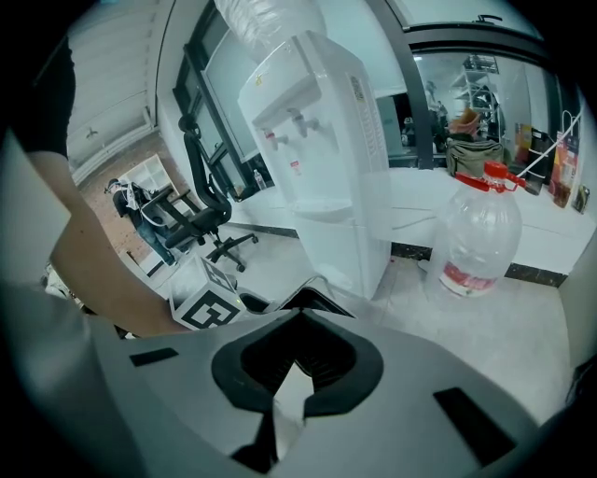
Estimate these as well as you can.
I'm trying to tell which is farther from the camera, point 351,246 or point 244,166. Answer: Point 244,166
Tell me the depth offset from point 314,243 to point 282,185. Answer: -8.7 centimeters
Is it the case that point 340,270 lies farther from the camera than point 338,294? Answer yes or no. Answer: No
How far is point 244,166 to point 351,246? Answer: 161.0 centimeters
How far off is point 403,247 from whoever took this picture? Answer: 62.0 centimeters
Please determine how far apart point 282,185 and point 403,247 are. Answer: 64.1 centimeters
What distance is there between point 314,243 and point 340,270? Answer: 14.9 centimeters
